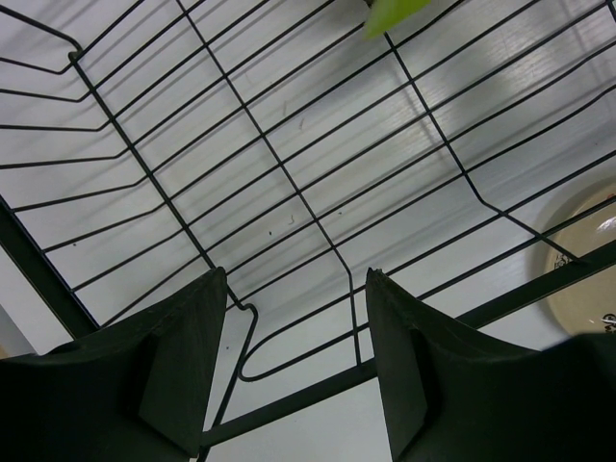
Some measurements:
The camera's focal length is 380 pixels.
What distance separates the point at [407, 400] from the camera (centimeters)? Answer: About 8.8 centimeters
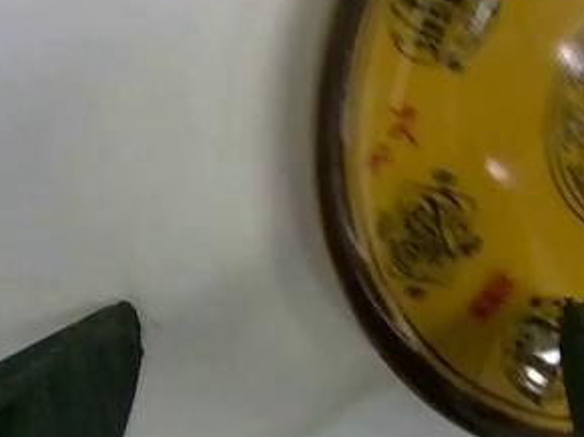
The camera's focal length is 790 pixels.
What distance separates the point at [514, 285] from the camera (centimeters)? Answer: About 15.6 centimeters
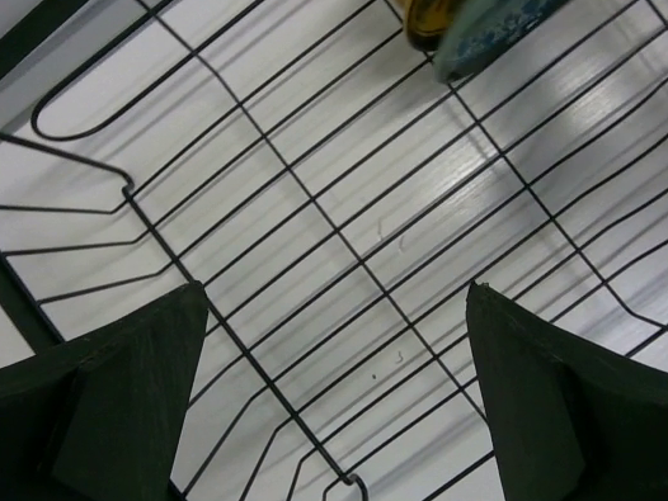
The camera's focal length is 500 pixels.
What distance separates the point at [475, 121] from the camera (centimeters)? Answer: About 33.1 centimeters
